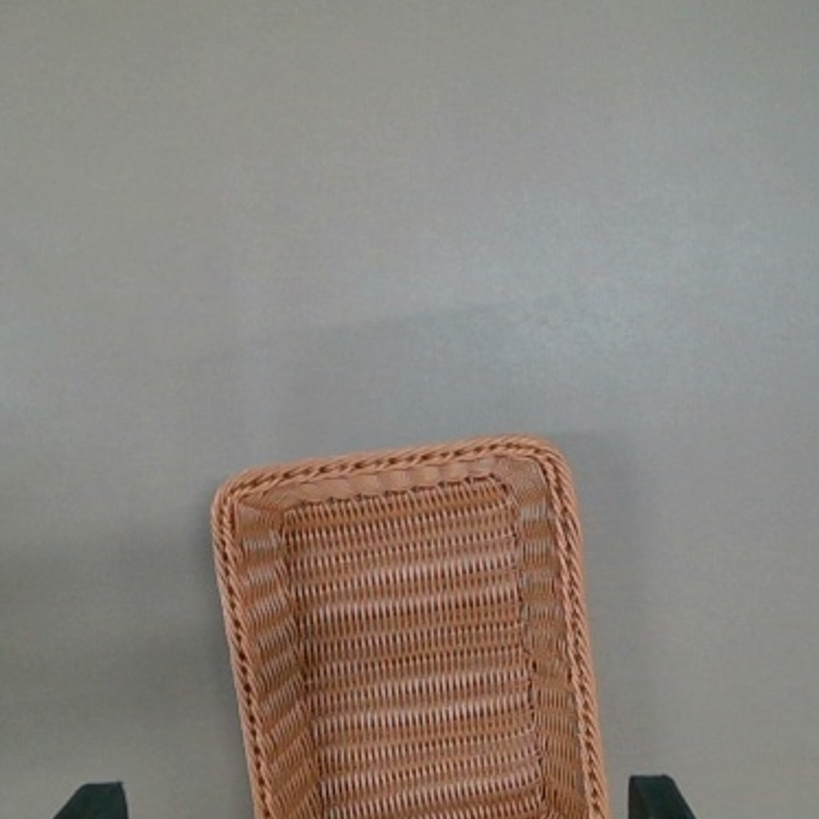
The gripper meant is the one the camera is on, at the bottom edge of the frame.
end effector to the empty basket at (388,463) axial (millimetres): 417
